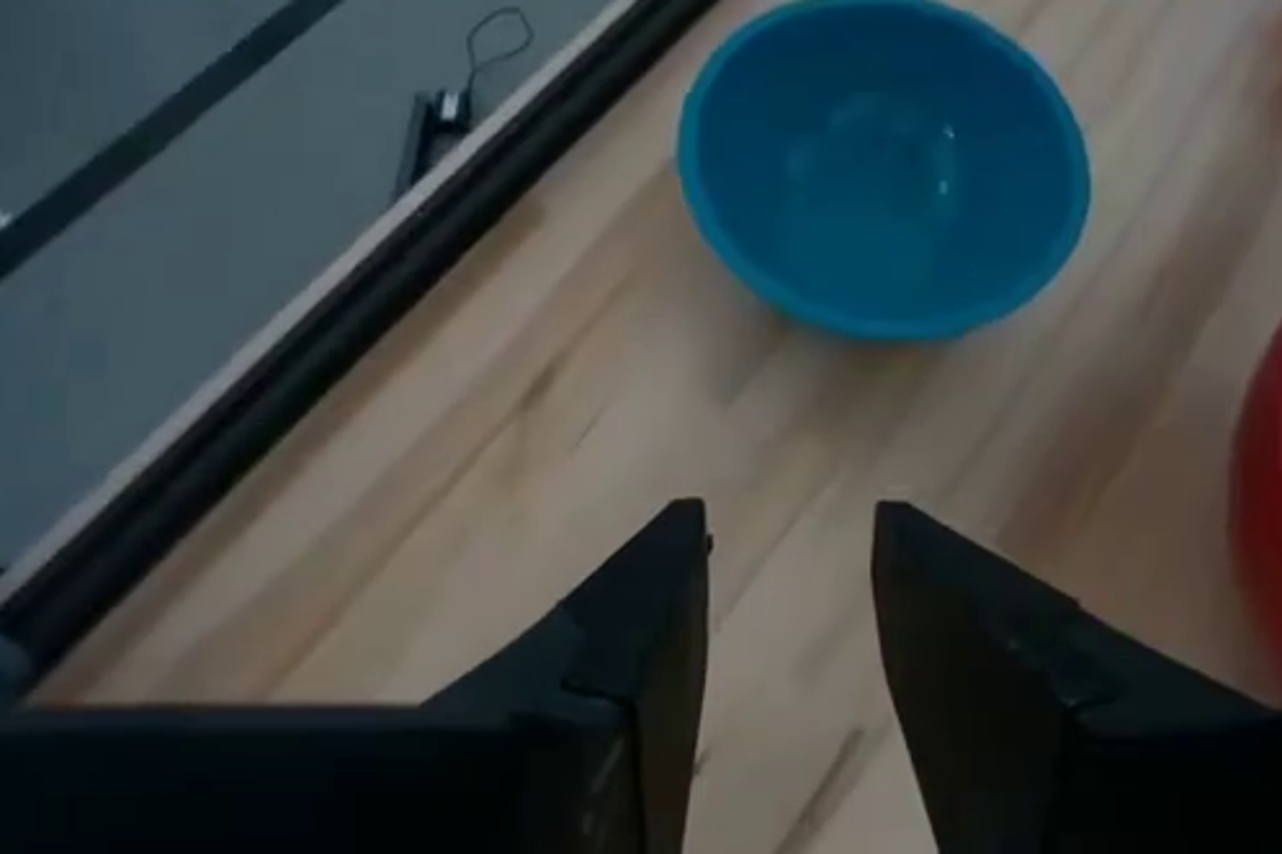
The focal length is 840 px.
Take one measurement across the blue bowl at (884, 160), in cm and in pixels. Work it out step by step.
Real size: about 15.5 cm
Opposite edges: (678, 164), (1090, 164)
Size in the image = 1090 - 678 = 412 px
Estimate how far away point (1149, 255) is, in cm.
37.6
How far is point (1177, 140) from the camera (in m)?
0.40
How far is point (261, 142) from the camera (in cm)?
140.8
